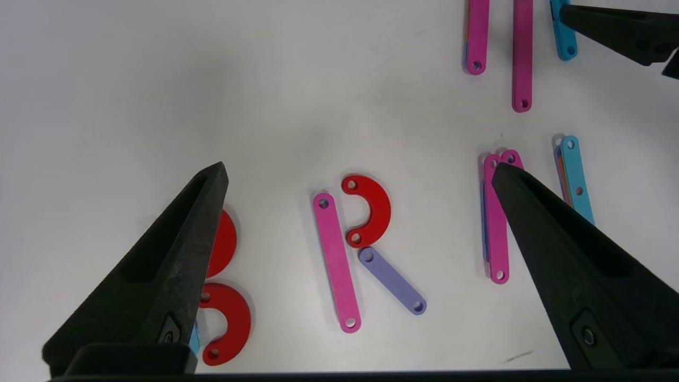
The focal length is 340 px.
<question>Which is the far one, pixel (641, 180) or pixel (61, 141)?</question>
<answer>Pixel (641, 180)</answer>
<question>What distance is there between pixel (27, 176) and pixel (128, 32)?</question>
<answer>5.9 inches</answer>
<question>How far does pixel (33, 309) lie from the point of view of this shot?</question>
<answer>11.1 inches</answer>
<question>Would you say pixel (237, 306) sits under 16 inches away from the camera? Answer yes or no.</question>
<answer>Yes</answer>
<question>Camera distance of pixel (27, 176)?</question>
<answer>11.2 inches</answer>
